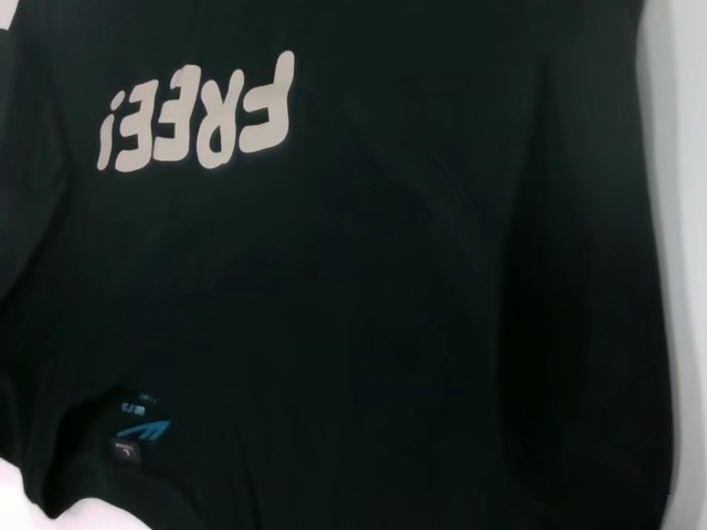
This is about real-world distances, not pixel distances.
Checking: how far is the point at (x=671, y=162) from the point at (x=268, y=172)? 18.1 cm
Can you tell how far the point at (x=531, y=82) is from the camera? 23.5 cm
What distance is the point at (x=268, y=172) from the camera at? 32.1 cm
